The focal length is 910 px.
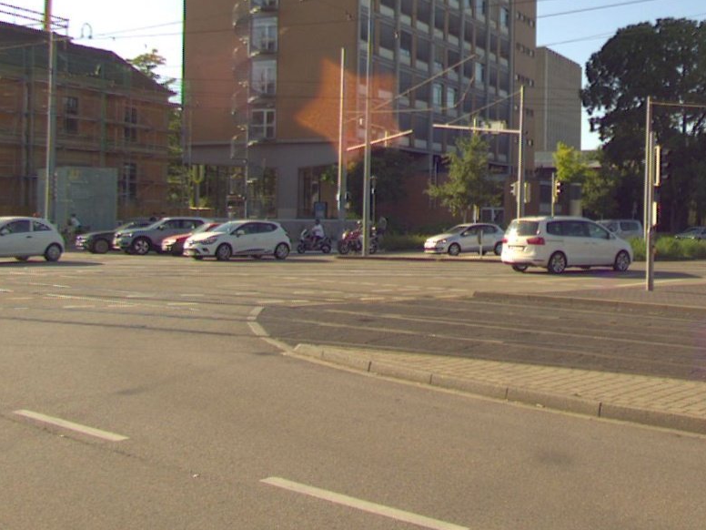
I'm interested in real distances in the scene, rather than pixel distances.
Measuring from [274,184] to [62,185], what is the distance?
2569cm

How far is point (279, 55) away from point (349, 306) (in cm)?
6273

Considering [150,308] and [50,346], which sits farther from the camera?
[150,308]

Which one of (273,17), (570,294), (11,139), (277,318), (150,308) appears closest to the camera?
(277,318)

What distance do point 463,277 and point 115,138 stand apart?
48.8 metres

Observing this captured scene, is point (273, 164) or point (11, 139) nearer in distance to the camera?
point (11, 139)

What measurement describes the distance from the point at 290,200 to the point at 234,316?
62.2 meters

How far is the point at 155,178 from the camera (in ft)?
238

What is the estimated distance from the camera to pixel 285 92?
7694 cm

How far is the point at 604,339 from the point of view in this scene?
12825mm

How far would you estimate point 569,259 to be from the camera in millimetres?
26888

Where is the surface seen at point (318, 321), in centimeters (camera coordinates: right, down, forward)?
(-50, 88, 1487)

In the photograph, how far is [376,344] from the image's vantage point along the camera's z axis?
39.7ft

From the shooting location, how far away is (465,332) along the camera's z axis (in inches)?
529

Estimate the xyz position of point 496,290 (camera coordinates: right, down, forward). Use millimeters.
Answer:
(3351, 590, 20902)

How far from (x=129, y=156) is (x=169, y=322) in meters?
56.4

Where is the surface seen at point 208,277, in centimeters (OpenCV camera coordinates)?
(-388, 29, 2578)

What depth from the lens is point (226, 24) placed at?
8009cm

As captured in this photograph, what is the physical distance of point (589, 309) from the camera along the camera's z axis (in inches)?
674

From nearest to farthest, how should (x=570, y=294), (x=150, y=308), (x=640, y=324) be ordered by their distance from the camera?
(x=640, y=324), (x=150, y=308), (x=570, y=294)

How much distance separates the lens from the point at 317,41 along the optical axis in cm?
7516

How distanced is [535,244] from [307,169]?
169 ft

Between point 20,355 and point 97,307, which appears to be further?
point 97,307
